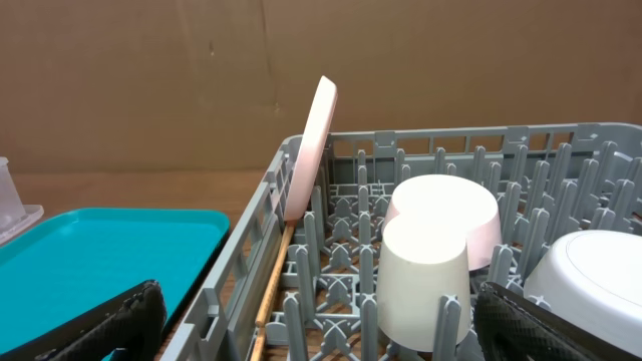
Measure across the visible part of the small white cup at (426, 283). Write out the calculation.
Physical span ≈ 6.4 cm
Edge pixels: (377, 283), (468, 283)
Span in pixels = 468 - 377 = 91 px
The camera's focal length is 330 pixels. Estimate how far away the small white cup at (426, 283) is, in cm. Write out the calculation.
Depth = focal length × physical span / span in pixels = 330 × 6.4 / 91 = 23.2 cm
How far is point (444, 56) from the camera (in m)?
0.54
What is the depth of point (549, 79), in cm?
53.1
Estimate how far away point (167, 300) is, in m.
0.35
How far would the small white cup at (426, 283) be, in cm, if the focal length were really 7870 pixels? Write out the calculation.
Depth = focal length × physical span / span in pixels = 7870 × 6.4 / 91 = 553.5 cm
